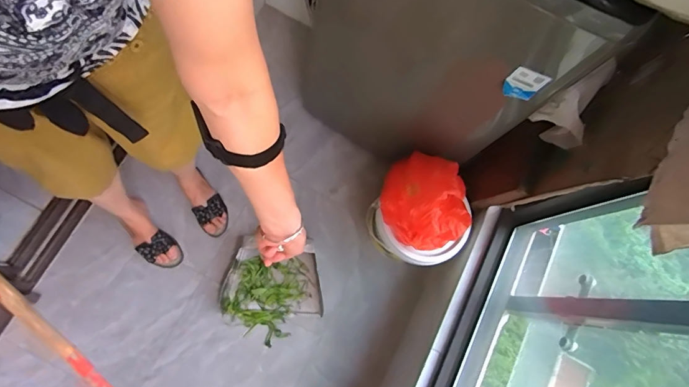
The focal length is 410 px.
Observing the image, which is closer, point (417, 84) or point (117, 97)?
point (117, 97)

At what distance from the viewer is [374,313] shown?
127.1cm

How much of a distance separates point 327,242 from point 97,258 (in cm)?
69.4

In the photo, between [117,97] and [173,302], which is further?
[173,302]

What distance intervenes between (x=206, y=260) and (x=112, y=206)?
0.315 meters

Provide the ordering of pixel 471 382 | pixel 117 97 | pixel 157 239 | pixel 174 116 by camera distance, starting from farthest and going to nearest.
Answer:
pixel 157 239
pixel 471 382
pixel 174 116
pixel 117 97

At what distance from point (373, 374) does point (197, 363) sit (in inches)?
20.30

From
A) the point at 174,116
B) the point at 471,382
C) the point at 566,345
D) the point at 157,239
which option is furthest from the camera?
the point at 157,239

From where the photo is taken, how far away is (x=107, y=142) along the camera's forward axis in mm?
802

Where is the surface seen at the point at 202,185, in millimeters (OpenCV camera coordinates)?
(-438, -25, 1245)

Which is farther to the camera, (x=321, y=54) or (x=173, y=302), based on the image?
(x=321, y=54)

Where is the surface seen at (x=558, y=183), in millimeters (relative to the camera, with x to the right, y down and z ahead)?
(456, -20, 875)

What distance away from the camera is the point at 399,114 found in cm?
135.7

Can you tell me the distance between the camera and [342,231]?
52.37 inches

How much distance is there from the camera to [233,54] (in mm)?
342

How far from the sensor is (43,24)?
0.797 feet

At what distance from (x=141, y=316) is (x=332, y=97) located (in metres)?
0.920

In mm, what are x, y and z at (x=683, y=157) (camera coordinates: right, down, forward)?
(488, -52, 594)

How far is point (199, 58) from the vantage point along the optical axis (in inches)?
13.13

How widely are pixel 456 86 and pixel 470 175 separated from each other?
0.283 meters

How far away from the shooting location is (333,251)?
1.320 metres

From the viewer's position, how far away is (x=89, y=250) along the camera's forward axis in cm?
119.7

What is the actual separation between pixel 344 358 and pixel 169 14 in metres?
1.141
